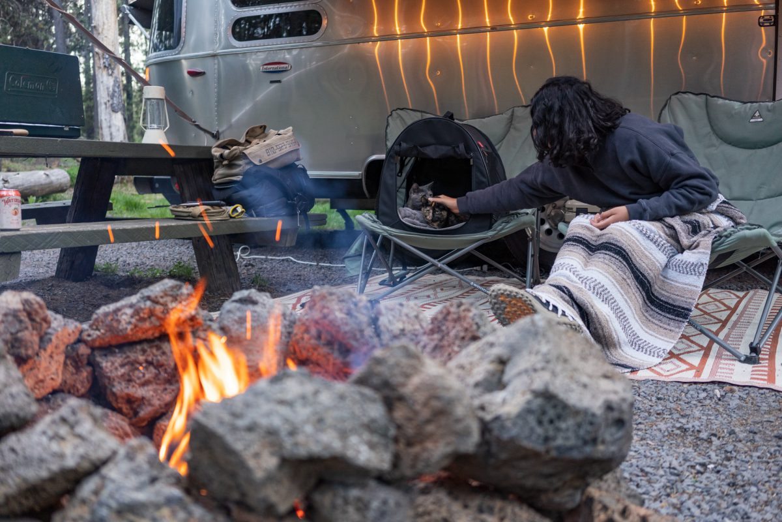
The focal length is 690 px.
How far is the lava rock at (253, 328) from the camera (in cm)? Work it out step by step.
Endpoints: (233, 294), (284, 366)
Real size ≈ 17.1 cm
Size in pixels = √((284 - 233)² + (366 - 294)²) = 88 px
Distance from the camera = focal length · real size / size in pixels = 690 · 17.1 / 88 = 134.1 cm
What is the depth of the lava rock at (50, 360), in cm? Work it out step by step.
Endpoints: (75, 321), (34, 396)
Real size ≈ 15.4 cm
Size in pixels = √((75 - 34)² + (396 - 321)²) = 85 px
Distance from the camera = focal length · real size / size in pixels = 690 · 15.4 / 85 = 125.0 cm
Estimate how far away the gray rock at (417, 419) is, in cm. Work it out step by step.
Endpoints: (391, 344), (438, 471)
Real size ≈ 18.4 cm
Size in pixels = √((438 - 391)² + (471 - 344)²) = 135 px
Distance from the camera = focal length · real size / size in pixels = 690 · 18.4 / 135 = 94.0 cm
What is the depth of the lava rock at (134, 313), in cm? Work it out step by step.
Endpoints: (83, 341), (199, 313)
Real size ≈ 22.6 cm
Size in pixels = √((199 - 83)² + (341 - 313)²) = 119 px
Distance from the camera = focal length · real size / size in pixels = 690 · 22.6 / 119 = 131.0 cm
